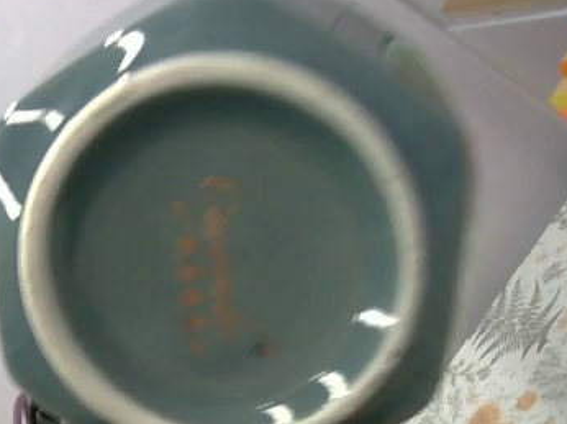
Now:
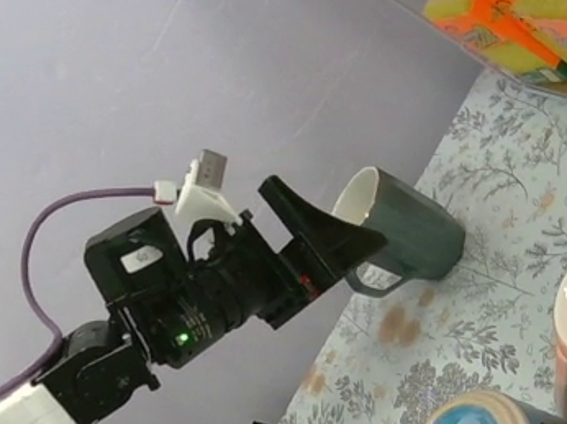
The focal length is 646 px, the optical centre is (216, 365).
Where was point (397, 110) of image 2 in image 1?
[498, 193]
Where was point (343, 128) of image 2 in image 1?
hidden
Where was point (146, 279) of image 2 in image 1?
moved
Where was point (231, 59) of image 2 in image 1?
hidden
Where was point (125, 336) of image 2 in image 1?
moved
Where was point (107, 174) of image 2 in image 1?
hidden
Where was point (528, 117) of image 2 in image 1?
out of view
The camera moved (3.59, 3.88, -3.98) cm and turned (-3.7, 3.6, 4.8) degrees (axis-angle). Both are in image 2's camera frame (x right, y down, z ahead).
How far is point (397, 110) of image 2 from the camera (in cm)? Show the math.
Match in image 1: (498, 193)
Lens distortion: small
With the camera's turn undone = (498, 193) rotated by (3.7, -3.6, -4.8) degrees = (439, 131)
Shift in x = 439 − 397 = 42 px
Pixels from centre = 439 − 216 = 223 px
Depth = (focal length × move right − pixels from centre × move ahead) / shift = (646 × 3.59 − 223 × (-3.98)) / 42 = (2319.14 − (-887.54)) / 42 = 3206.68 / 42 = 76.3 cm
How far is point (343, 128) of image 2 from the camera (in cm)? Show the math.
Match in image 1: hidden, so can't triangulate
Depth by eye ≈ 75.5 cm
